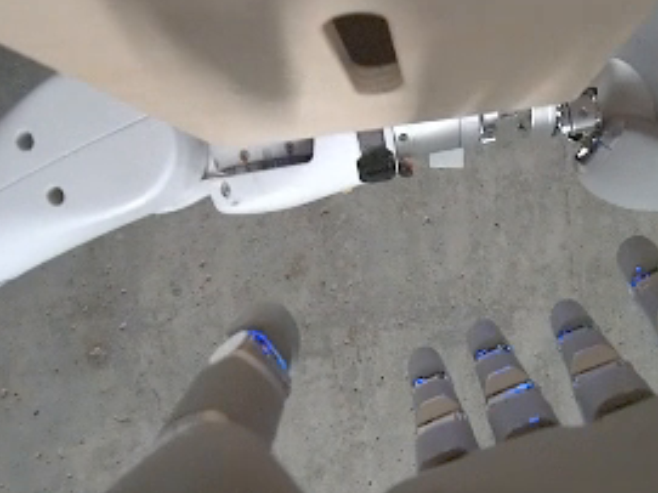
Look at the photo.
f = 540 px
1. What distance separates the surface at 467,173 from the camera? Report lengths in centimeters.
79.9cm
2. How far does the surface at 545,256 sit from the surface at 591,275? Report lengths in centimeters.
8.6cm
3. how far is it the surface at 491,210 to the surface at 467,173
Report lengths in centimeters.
6.3cm
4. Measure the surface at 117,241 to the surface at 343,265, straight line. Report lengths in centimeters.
29.1cm
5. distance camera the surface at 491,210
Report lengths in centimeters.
79.9cm
